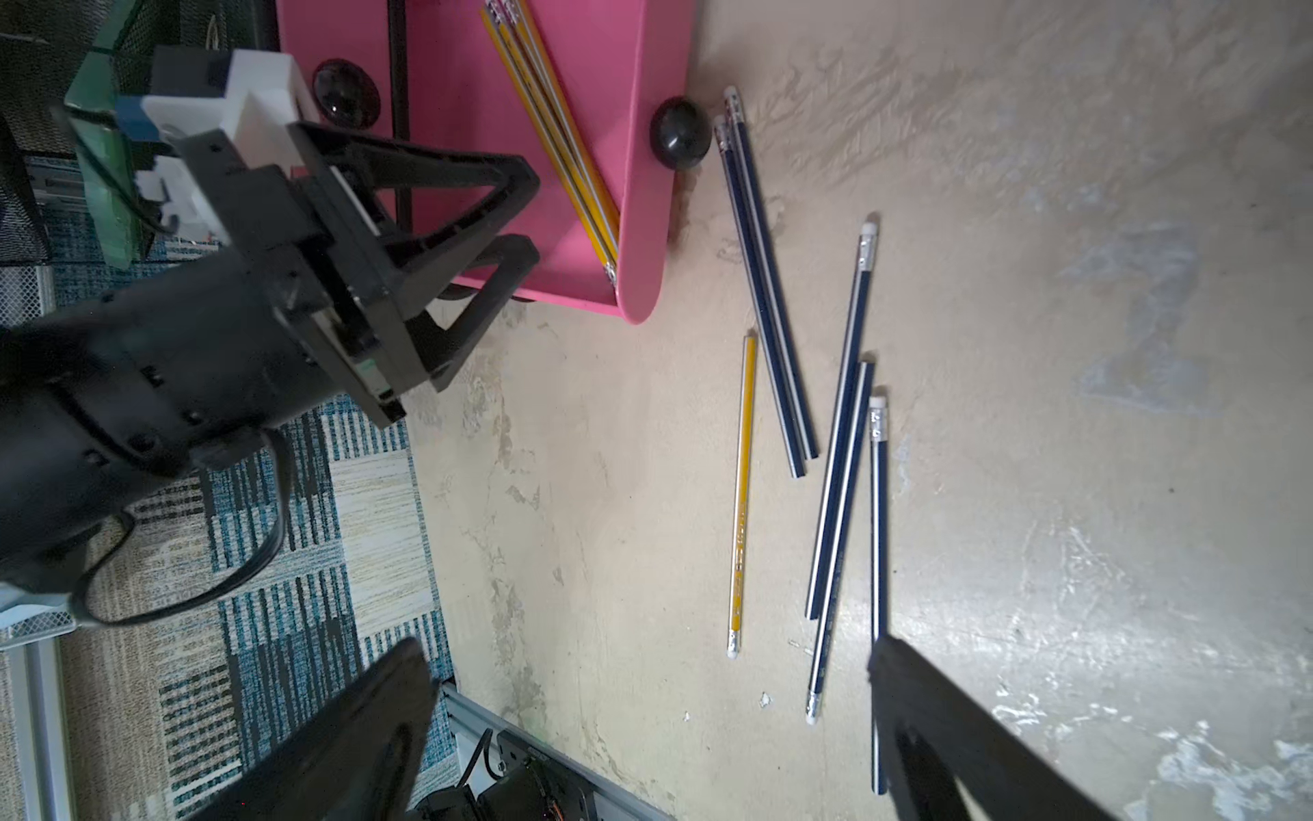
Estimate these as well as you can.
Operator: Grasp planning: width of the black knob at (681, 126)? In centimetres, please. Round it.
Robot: 3 cm.
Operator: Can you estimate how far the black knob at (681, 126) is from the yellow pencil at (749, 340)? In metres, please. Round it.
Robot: 0.11 m.
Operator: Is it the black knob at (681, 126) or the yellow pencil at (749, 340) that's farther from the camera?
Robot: The yellow pencil.
